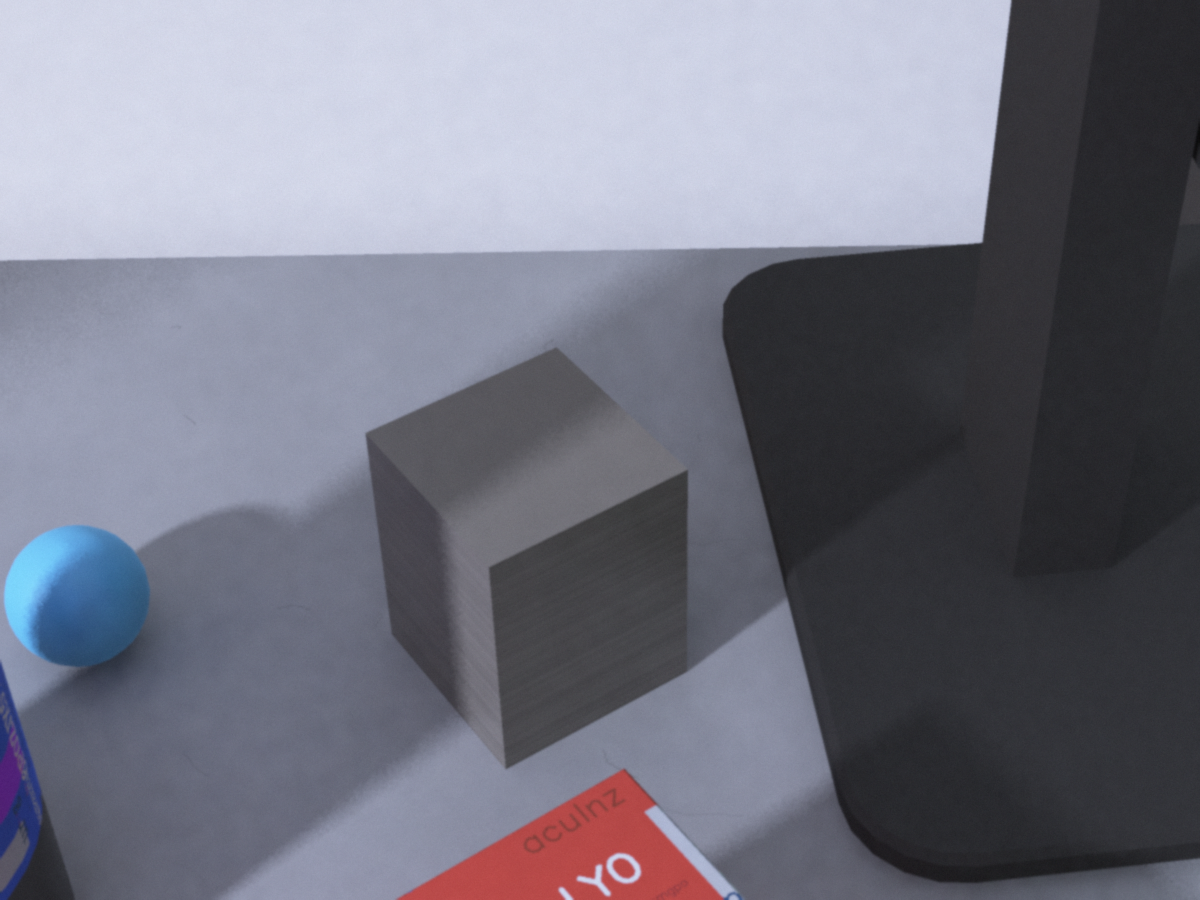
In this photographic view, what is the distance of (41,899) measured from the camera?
43.9 centimetres

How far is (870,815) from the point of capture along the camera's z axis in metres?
0.47

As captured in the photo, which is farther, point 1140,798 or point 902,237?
point 902,237

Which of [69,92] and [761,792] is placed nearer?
[761,792]

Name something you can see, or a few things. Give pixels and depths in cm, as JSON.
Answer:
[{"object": "ball", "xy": [77, 595], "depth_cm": 50.0}]

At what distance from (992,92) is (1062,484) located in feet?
6.47

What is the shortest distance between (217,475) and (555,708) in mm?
133

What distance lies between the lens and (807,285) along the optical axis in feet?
2.01

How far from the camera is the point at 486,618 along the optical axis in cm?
46.5

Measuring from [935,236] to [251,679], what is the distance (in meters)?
1.76

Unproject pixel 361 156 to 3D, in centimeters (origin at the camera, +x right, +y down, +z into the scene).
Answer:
(-26.2, -32.3, 233.9)

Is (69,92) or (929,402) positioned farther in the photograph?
(69,92)

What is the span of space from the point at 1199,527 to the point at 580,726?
0.17 metres

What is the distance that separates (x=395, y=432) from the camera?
484 millimetres

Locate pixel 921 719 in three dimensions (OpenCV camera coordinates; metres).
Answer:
(0.074, 0.062, 0.491)

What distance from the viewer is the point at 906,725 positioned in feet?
1.61

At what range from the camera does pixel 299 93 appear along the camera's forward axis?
2436mm

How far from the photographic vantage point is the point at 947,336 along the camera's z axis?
594 mm
